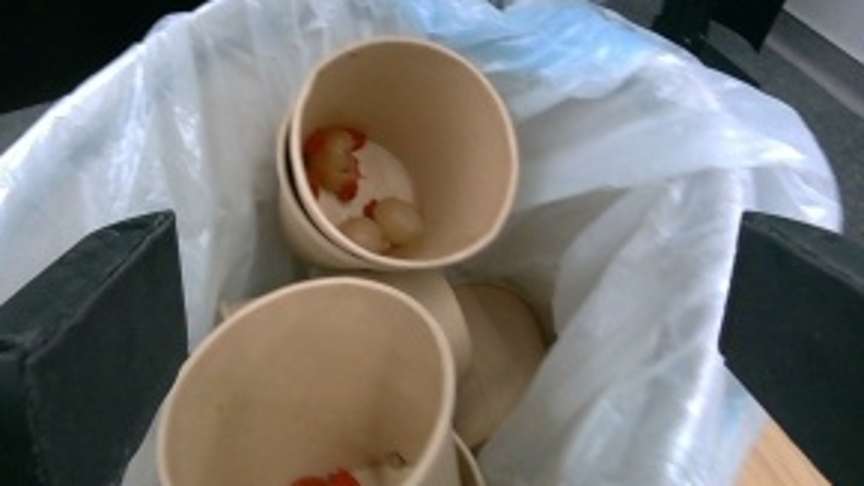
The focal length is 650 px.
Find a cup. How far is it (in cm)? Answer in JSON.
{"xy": [391, 87], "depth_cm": 23.1}
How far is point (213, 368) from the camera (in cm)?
17.4
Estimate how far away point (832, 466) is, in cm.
7.5
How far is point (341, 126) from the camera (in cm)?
25.9
